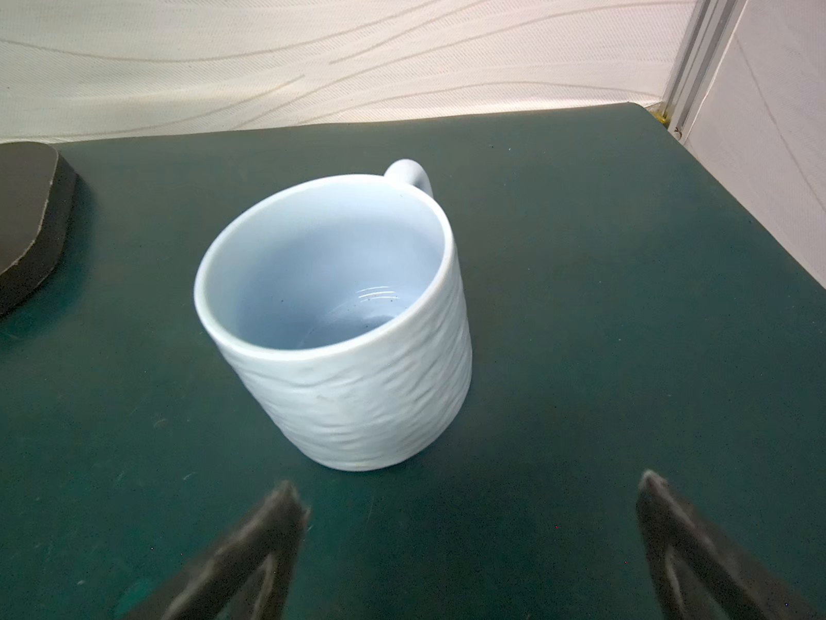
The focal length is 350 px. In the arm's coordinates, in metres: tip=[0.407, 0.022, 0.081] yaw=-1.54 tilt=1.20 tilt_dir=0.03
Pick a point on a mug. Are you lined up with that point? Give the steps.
Mug: pixel (377, 398)
Spot straight below the gripper: (459, 554)
Gap right in the image ≈ -0.031 m
Gap up in the image ≈ 0.039 m
Image right, in the arm's axes = (cos(yaw), sin(yaw)) = (cos(-1.54), sin(-1.54)) = (0.031, -1.000)
Image up, in the arm's axes = (-sin(yaw), cos(yaw)) = (1.000, 0.031)
Move = gap right × image right + gap up × image up = -0.031 × (0.031, -1.000) + 0.039 × (1.000, 0.031) = (0.038, 0.032) m
Goal = tip + move = (0.407, 0.022) + (0.038, 0.032) = (0.445, 0.054) m
Distance to move = √(0.038² + 0.032²) = 0.050 m
Lined up (within 0.02 m)? 0.050 ≥ 0.02, so no
